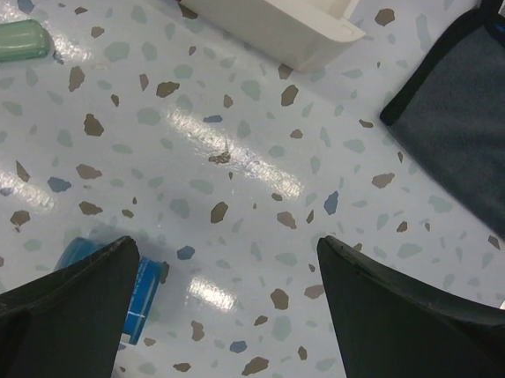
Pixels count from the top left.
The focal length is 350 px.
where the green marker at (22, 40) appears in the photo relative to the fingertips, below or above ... above
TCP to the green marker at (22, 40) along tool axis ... 18.4 cm
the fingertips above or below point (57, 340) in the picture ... above
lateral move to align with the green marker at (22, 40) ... left: 16.0 cm
